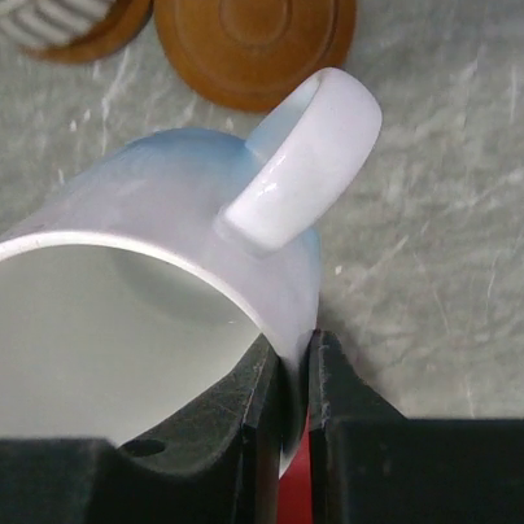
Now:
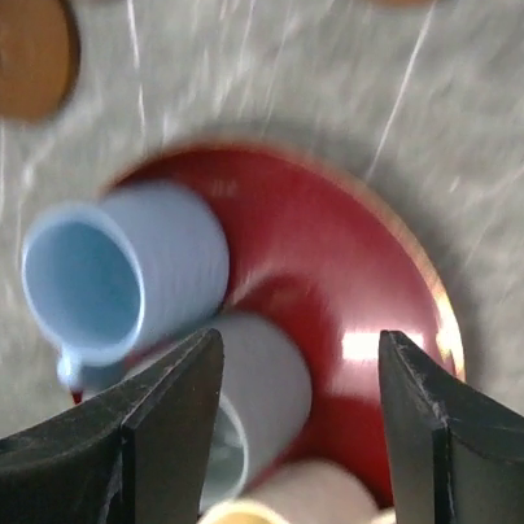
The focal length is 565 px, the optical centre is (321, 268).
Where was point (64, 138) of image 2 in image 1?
out of view
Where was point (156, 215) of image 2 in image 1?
hidden
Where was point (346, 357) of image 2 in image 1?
hidden
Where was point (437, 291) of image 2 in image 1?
hidden
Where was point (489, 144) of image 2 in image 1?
[363, 230]
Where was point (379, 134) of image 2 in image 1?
hidden
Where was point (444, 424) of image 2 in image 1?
on the gripper
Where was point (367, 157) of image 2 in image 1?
hidden
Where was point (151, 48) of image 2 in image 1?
out of view
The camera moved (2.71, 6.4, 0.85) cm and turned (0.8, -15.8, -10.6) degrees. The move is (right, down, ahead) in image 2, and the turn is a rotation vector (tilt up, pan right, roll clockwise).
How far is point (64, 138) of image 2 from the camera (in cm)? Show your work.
Match in image 1: out of view, so can't triangulate
Depth by eye ≈ 41.4 cm
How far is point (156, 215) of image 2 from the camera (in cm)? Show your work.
Match in image 1: hidden, so can't triangulate
Depth by eye ≈ 33.3 cm
